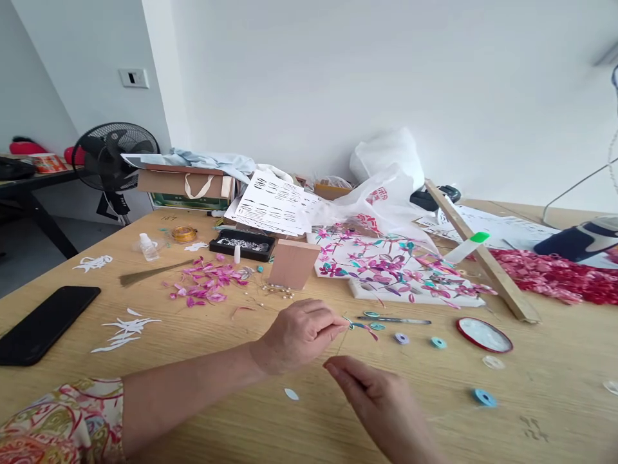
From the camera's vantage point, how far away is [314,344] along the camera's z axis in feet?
0.731

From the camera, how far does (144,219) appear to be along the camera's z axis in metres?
0.557

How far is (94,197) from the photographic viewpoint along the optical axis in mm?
981

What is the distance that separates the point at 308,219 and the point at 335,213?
82mm

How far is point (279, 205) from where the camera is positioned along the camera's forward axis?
0.680 meters

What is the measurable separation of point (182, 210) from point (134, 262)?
0.343m

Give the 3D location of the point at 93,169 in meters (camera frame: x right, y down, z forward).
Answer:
(-0.953, -0.378, 0.684)

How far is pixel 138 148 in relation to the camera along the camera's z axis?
0.739 meters

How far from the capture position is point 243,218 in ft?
1.792

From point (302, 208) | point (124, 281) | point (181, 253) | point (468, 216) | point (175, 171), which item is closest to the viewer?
point (124, 281)

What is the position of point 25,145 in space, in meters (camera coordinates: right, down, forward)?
(-1.719, -0.719, 0.818)

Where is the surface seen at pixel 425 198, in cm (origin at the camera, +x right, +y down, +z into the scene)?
(50.4, -20.3, 109.8)

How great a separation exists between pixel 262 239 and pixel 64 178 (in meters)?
1.028

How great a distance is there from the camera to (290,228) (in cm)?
59.5

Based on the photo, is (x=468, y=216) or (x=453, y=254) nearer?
(x=453, y=254)

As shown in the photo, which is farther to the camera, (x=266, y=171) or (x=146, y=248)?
(x=266, y=171)

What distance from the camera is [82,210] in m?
1.021

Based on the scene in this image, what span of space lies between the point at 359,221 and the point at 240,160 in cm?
47.9

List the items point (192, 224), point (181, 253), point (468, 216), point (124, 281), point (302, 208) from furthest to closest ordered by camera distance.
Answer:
1. point (468, 216)
2. point (302, 208)
3. point (192, 224)
4. point (181, 253)
5. point (124, 281)

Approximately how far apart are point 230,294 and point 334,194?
61.9cm

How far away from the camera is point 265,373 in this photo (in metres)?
0.205

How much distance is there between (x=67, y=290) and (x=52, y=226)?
102.7 centimetres

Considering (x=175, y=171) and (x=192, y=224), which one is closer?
(x=175, y=171)
